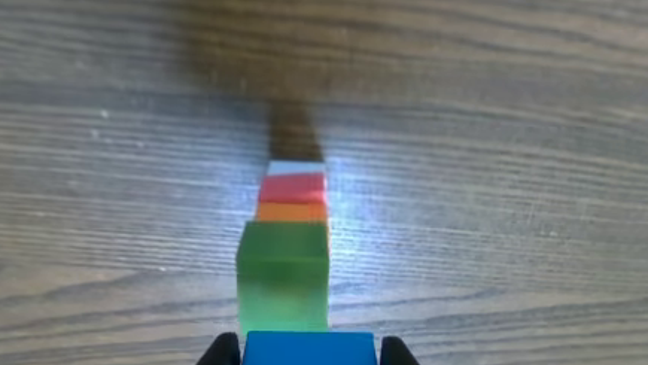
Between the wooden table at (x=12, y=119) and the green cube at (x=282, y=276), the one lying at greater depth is the wooden table.
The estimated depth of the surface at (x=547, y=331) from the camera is 261 mm.
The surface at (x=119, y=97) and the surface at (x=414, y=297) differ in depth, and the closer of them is the surface at (x=119, y=97).
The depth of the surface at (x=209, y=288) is 247 mm.
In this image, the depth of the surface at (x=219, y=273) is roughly 245 mm.
